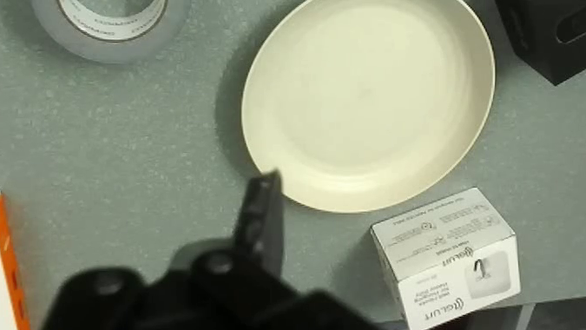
[request] Where in the image can you see a small white box?
[reply] x=449, y=260
[request] What is the depth value of the point at x=478, y=107 (inches)? Answer in a sentence.
[reply] The camera is 24.6 in from the point at x=478, y=107.
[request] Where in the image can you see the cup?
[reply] The camera can't see the cup from here.
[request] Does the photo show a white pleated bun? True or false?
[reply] false
[request] Give the pixel coordinates of the plate.
[reply] x=365, y=89
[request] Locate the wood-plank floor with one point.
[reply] I can't find the wood-plank floor in this picture.
